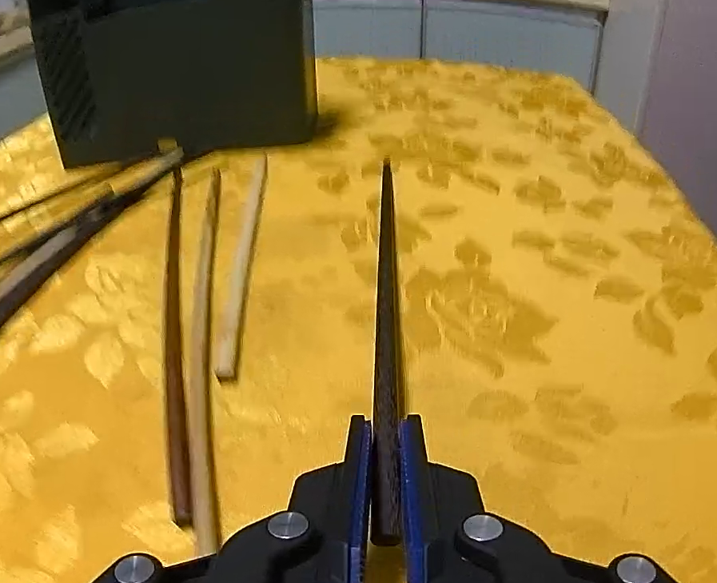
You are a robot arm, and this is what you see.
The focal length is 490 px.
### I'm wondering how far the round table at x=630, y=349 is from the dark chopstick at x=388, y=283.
approx. 10.6 centimeters

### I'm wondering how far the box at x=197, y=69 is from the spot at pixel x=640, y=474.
approx. 33.6 centimeters

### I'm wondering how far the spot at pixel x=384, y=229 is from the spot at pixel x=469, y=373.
approx. 9.7 centimeters

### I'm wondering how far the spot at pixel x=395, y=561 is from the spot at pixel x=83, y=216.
approx. 26.0 centimeters

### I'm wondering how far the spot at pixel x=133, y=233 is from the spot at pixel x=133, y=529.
approx. 17.9 centimeters

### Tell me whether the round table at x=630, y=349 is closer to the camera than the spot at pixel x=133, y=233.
yes

